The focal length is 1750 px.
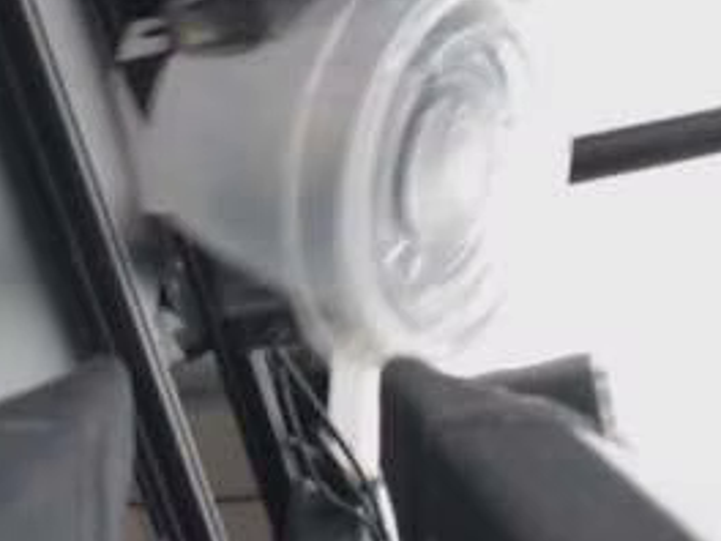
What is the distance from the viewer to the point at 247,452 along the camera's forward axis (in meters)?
0.905

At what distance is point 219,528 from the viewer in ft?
2.467

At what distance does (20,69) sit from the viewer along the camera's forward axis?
0.631 meters

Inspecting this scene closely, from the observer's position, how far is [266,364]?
0.912m

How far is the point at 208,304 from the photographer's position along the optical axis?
0.869 meters

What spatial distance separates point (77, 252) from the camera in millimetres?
664

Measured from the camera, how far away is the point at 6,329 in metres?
0.585
